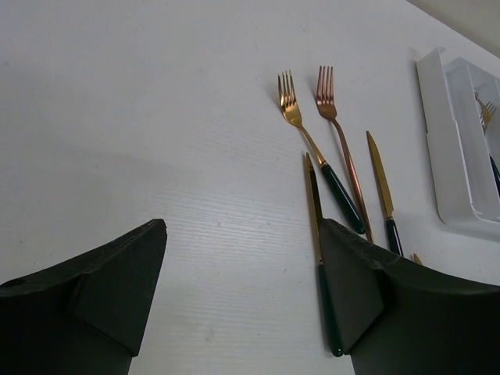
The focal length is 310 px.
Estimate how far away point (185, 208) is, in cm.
25.4
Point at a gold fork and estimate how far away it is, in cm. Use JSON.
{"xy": [289, 105], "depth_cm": 33.2}
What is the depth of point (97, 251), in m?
0.10
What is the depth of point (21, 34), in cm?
23.5
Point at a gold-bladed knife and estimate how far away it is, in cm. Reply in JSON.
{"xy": [315, 203], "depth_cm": 31.2}
